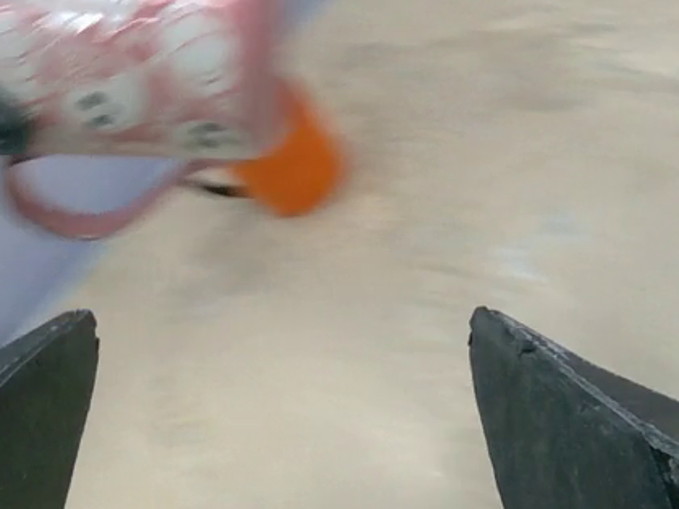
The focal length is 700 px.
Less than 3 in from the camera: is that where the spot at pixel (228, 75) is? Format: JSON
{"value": false}

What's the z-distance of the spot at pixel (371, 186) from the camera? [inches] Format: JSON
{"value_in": 22.0}

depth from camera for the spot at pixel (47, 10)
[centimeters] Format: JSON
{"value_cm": 20.1}

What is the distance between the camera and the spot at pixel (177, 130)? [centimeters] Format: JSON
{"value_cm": 22.5}

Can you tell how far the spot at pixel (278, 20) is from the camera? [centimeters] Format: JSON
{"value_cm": 22.2}

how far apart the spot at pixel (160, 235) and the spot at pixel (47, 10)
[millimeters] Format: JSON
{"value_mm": 453}

